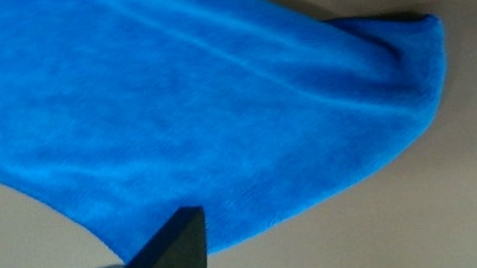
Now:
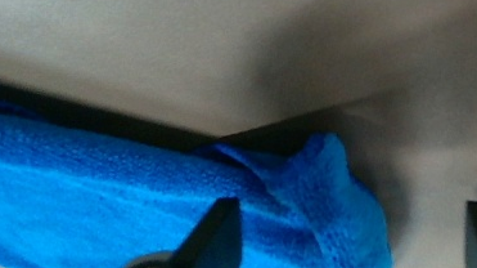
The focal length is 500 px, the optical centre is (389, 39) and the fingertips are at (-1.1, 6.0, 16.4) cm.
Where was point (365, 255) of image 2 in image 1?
[438, 83]
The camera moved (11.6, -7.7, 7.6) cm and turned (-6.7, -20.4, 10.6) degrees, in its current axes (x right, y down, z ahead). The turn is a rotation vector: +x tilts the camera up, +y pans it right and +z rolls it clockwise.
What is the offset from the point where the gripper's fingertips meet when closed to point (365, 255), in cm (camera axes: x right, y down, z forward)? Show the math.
Same point in image 1: (438, 83)
Lens distortion: small
Corrected for the turn = (438, 83) rotated by (6.7, 20.4, -10.6) degrees = (634, -3)
Disparity in x = 634 − 365 = 269 px
Pixels from centre = 634 − 389 = 245 px
Depth = (focal length × move right − pixels from centre × move ahead) / disparity = (500 × 11.6 − 245 × 7.6) / 269 = (5800 − 1862) / 269 = 3938 / 269 = 14.6 cm
Right of the camera = (x − centre x) × depth / focal length = (365 − 389) × 14.6 / 500 = -0.7 cm
Down from the camera = (y − centre y) × depth / focal length = (255 − 39) × 14.6 / 500 = 6.3 cm
Offset = (right, down, depth) − fingertips = (-0.7, 6.3, 14.6) − (-1.1, 6.0, 16.4) = (0.4, 0.3, -1.8) cm
Would the fingertips close on that exact spot? yes
